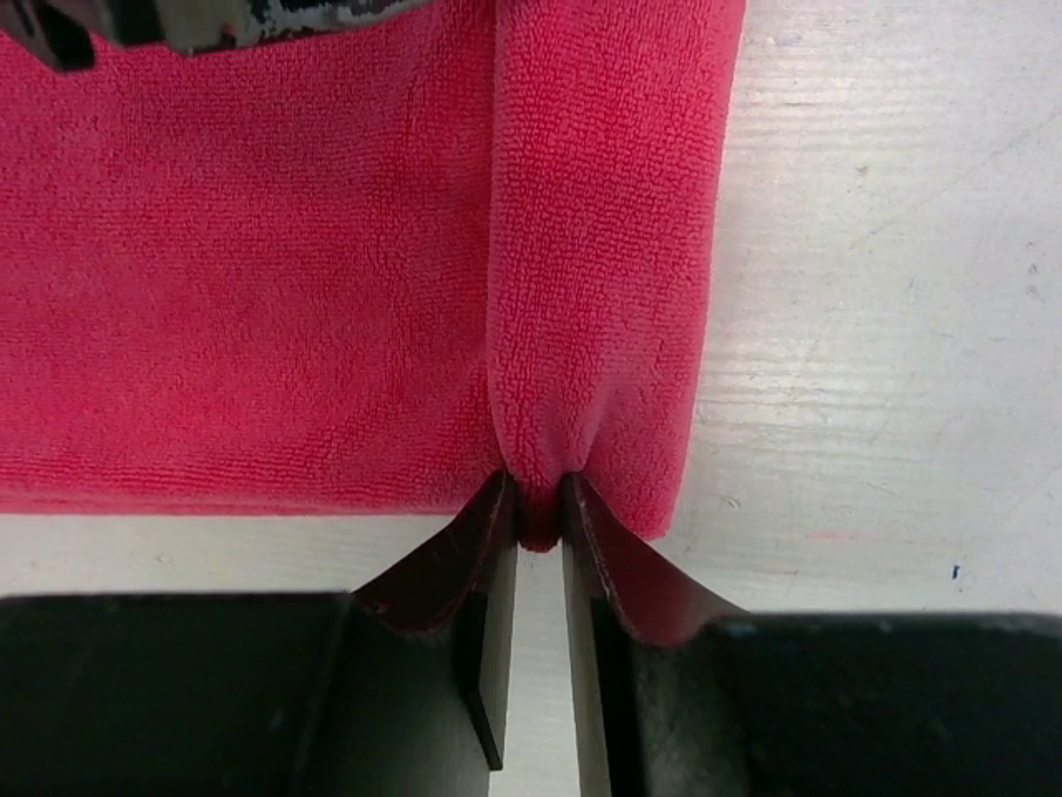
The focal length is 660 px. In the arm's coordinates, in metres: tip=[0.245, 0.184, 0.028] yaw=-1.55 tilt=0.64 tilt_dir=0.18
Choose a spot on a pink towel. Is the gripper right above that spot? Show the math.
Pink towel: pixel (362, 269)
Spot straight below the gripper: (538, 487)
Gap right in the picture ≈ -0.042 m
Gap up in the picture ≈ 0.048 m
Picture right, in the arm's axes = (cos(yaw), sin(yaw)) = (cos(-1.55), sin(-1.55)) = (0.021, -1.000)
Picture up, in the arm's axes = (-sin(yaw), cos(yaw)) = (1.000, 0.021)
Move = gap right × picture right + gap up × picture up = -0.042 × (0.021, -1.000) + 0.048 × (1.000, 0.021) = (0.047, 0.043) m
New position = tip + move = (0.245, 0.184) + (0.047, 0.043) = (0.292, 0.227) m
Length of the move = √(0.047² + 0.043²) = 0.064 m
Lined up (within 0.02 m)? 0.064 ≥ 0.02, so no
